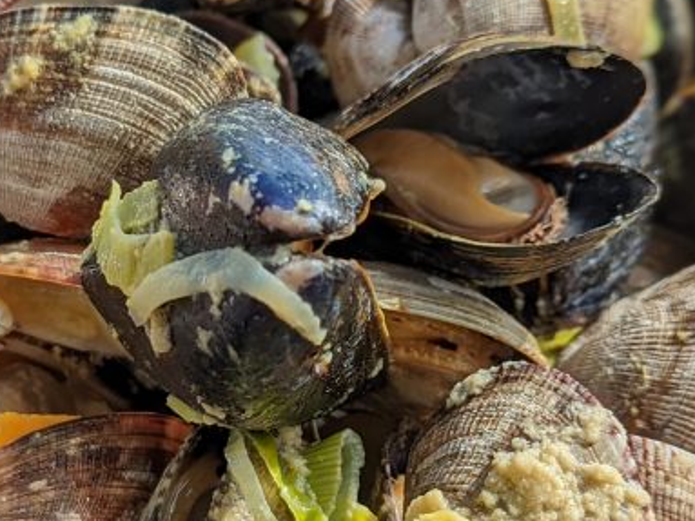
**depth from camera for the black mussel shell near (509, 98)
Use centimeters. Roughly is fine.**
20 cm

**What size is the black mussel shell near (509, 98) along its longest edge in centimeters? Roughly is fine.**
4 cm

